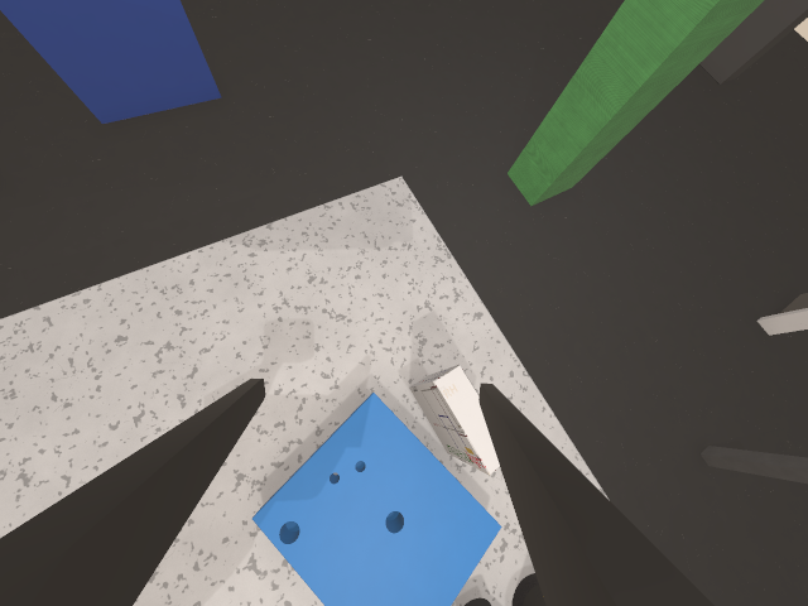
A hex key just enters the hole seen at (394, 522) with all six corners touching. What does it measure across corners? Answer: Approximately 15 mm.
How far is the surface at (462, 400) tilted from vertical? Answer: Approximately 90 deg.
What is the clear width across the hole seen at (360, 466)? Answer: Approximately 9 mm.
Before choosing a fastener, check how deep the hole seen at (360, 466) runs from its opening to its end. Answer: Approximately 15 mm.
